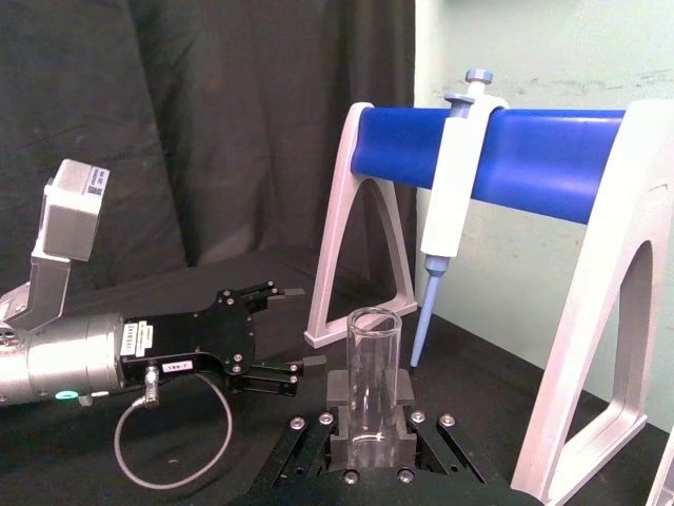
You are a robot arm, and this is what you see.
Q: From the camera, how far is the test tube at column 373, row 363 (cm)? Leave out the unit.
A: 13.4
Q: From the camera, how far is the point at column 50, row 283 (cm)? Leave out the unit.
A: 23.7
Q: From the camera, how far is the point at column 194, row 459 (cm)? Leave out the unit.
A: 35.4
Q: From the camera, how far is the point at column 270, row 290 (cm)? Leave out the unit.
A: 38.0
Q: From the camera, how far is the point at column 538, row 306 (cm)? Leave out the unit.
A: 80.7
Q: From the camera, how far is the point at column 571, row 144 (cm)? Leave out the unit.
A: 26.2
